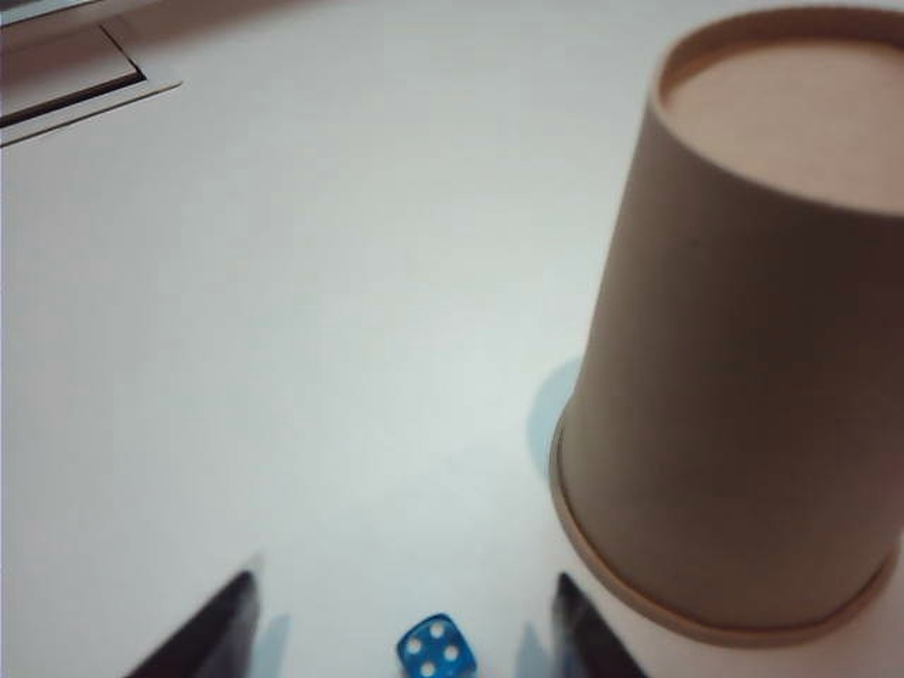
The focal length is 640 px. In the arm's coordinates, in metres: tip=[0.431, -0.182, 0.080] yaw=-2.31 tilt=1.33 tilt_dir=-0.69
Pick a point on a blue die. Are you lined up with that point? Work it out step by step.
Blue die: pixel (437, 653)
Where the gripper would land if it went straight down: (432, 665)
Offset right in the picture ≈ 0.000 m
Offset up in the picture ≈ 0.003 m
Picture right, in the arm's axes = (cos(yaw), sin(yaw)) = (cos(-2.31), sin(-2.31)) = (-0.674, -0.739)
Picture up, in the arm's axes = (-sin(yaw), cos(yaw)) = (0.739, -0.674)
Move = offset right × picture right + offset up × picture up = 0.000 × (-0.674, -0.739) + 0.003 × (0.739, -0.674) = (0.002, -0.002) m
Target = tip + move = (0.431, -0.182) + (0.002, -0.002) = (0.433, -0.184) m
Distance to move = √(0.002² + (-0.002)²) = 0.003 m
Lined up (within 0.02 m)? 0.003 < 0.02, so yes
